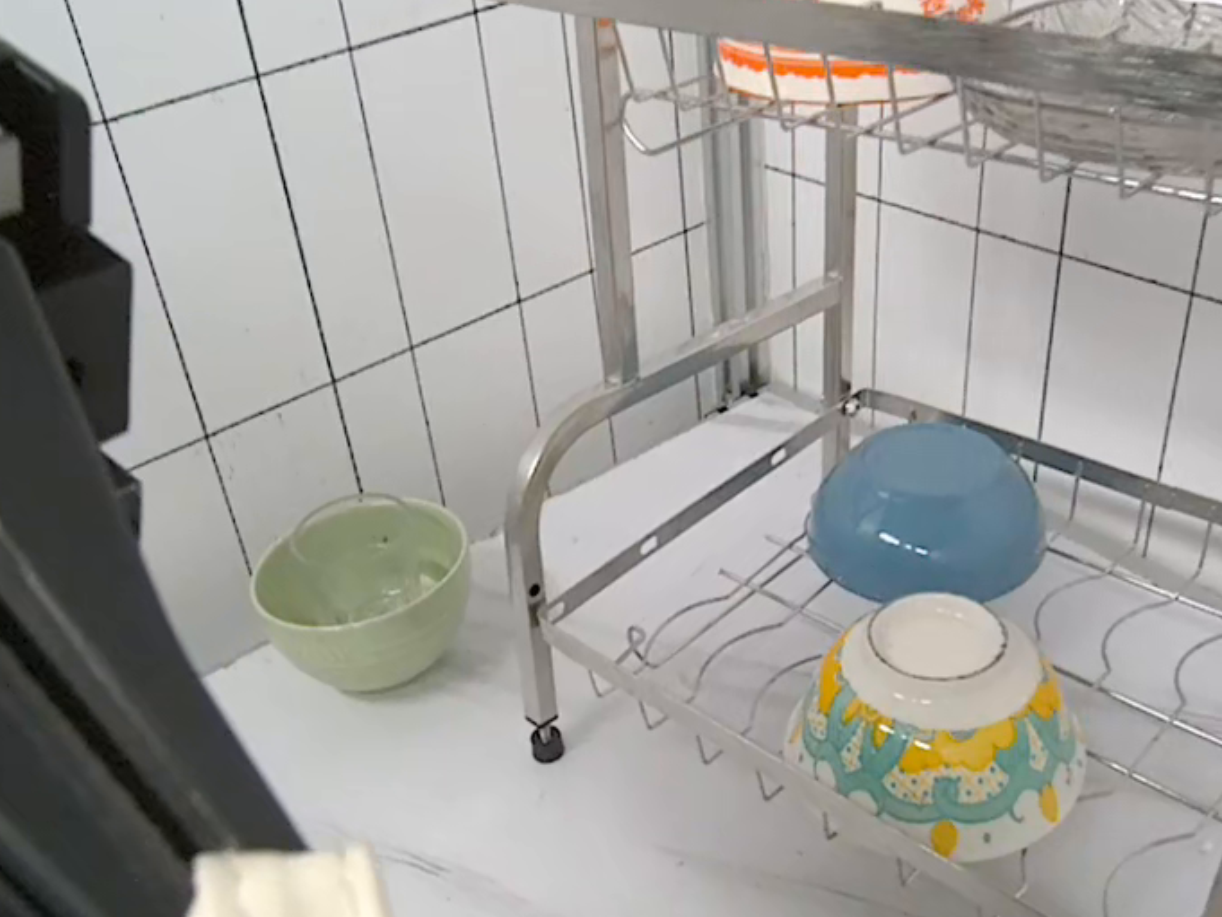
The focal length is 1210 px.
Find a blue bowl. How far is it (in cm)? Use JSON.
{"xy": [925, 514], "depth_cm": 55.3}
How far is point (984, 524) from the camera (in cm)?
55.0
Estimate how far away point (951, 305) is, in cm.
73.7
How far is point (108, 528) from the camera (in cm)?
11.4
